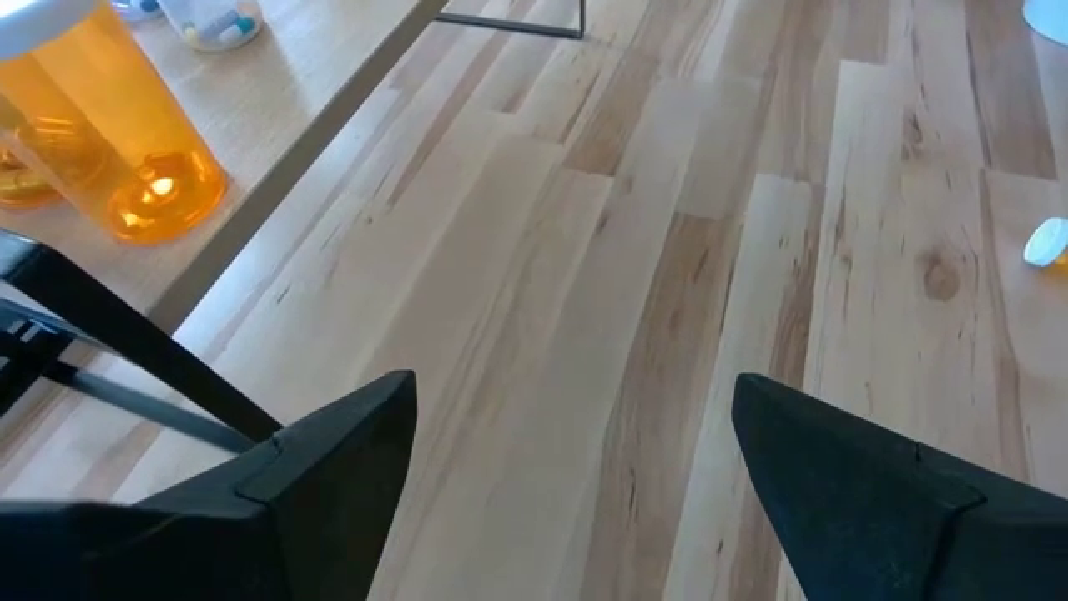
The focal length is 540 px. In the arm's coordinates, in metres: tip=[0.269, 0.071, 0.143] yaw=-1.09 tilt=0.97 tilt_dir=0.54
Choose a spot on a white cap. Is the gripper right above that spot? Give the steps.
White cap: at (1040, 242)
Going straight down, the gripper lands at: (591, 557)
Gap right in the image: about 0.260 m
Gap up in the image: about 0.155 m
Image right, in the arm's axes = (cos(yaw), sin(yaw)) = (cos(-1.09), sin(-1.09)) = (0.462, -0.887)
Image up, in the arm's axes = (-sin(yaw), cos(yaw)) = (0.887, 0.462)
Move = gap right * image right + gap up * image up = 0.260 * (0.462, -0.887) + 0.155 * (0.887, 0.462) = (0.258, -0.159) m
Goal = tip + move = (0.269, 0.071) + (0.258, -0.159) = (0.527, -0.088) m
Length of the move = sqrt(0.258^2 + (-0.159)^2) = 0.303 m
Lined up (within 0.02 m)? 0.303 >= 0.02, so no
